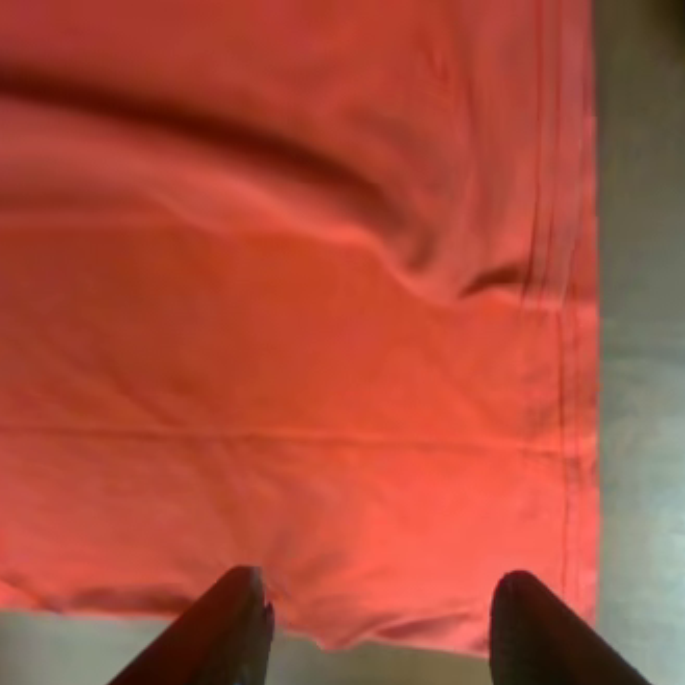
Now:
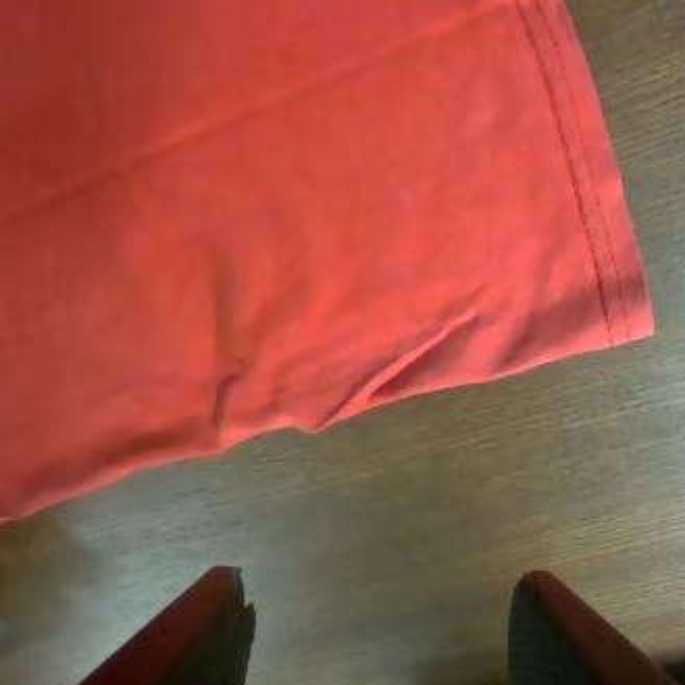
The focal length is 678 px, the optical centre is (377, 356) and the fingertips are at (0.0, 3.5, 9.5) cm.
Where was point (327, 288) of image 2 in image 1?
[362, 563]
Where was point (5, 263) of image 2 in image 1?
[112, 457]
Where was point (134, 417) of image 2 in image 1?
[185, 587]
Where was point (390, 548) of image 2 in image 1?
out of view
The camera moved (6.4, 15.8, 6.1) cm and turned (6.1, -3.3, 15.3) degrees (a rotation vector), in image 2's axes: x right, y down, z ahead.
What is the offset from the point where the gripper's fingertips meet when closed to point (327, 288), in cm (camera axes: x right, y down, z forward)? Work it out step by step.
In image 1: (362, 563)
Lens distortion: small
Corrected for the turn = (362, 563) rotated by (-6.1, 3.3, -15.3) degrees = (468, 636)
Shift in y = 636 − 288 = 348 px
Pixels from centre = 636 − 356 = 280 px
Depth = (focal length × move down − pixels from centre × move ahead) ÷ shift = (678 × 15.8 − 280 × 6.1) ÷ 348 = (10712.4 − 1708) ÷ 348 = 9004.4 ÷ 348 = 25.9 cm
Right of the camera = (x − centre x) × depth ÷ focal length = (327 − 377) × 25.9 ÷ 678 = -1.9 cm
Down from the camera = (y − centre y) × depth ÷ focal length = (288 − 356) × 25.9 ÷ 678 = -2.6 cm
Offset = (right, down, depth) − fingertips = (-1.9, -2.6, 25.9) − (0.0, 3.5, 9.5) = (-1.9, -6.1, 16.4) cm
Between the fingers? no
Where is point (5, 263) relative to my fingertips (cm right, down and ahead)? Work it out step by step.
In image 1: (112, 457)
Lens distortion: small
Corrected for the turn = (112, 457) rotated by (-6.1, 3.3, -15.3) degrees = (195, 591)
Shift in y = 591 − 263 = 328 px
Pixels from centre = 591 − 356 = 235 px
Depth = (focal length × move down − pixels from centre × move ahead) ÷ shift = (678 × 15.8 − 235 × 6.1) ÷ 328 = (10712.4 − 1433.5) ÷ 328 = 9278.9 ÷ 328 = 28.3 cm
Right of the camera ≈ -15.7 cm
Down from the camera ≈ -3.9 cm
Offset = (right, down, depth) − fingertips = (-15.7, -3.9, 28.3) − (0.0, 3.5, 9.5) = (-15.7, -7.4, 18.8) cm
Between the fingers? no
